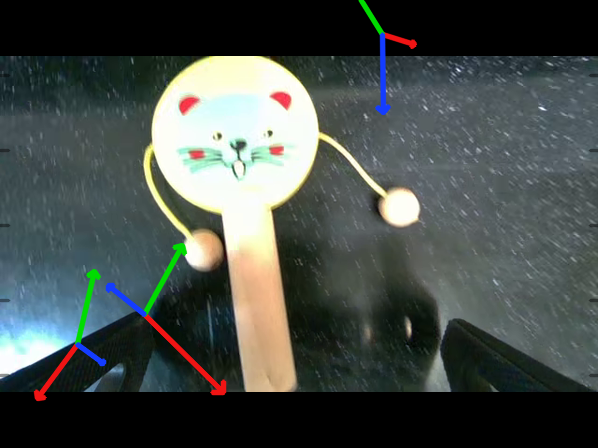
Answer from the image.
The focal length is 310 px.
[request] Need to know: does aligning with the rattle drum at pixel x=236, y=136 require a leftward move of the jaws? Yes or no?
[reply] yes
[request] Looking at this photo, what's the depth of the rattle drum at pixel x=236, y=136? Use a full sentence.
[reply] The distance between the camera and the rattle drum at pixel x=236, y=136 comes out to 8.1 cm.
